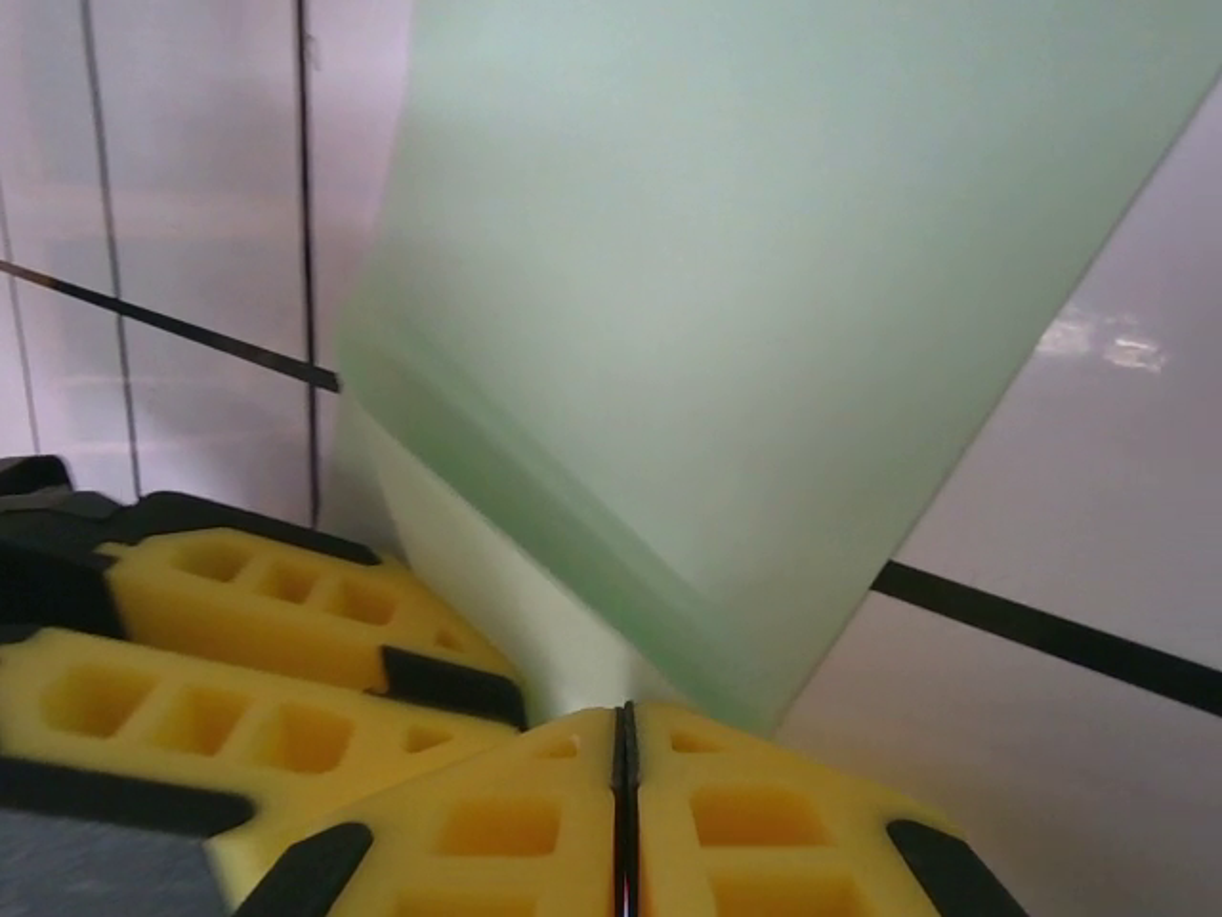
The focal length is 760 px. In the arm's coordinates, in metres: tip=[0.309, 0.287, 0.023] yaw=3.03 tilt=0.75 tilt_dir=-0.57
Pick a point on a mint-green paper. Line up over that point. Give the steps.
Mint-green paper: pixel (718, 262)
Spot straight below the gripper: (678, 712)
Error right in the picture ≈ 0.008 m
Error up in the picture ≈ 0.058 m
Picture right, in the arm's axes = (cos(yaw), sin(yaw)) = (cos(3.03), sin(3.03)) = (-0.994, 0.111)
Picture up, in the arm's axes = (-sin(yaw), cos(yaw)) = (-0.111, -0.994)
Move = error right · picture right + error up · picture up = 0.008 · (-0.994, 0.111) + 0.058 · (-0.111, -0.994) = (-0.014, -0.057) m
New position = tip + move = (0.309, 0.287) + (-0.014, -0.057) = (0.295, 0.230) m
Length of the move = √((-0.014)² + (-0.057)²) = 0.059 m
Lined up already (within 0.02 m)? 0.059 ≥ 0.02, so no
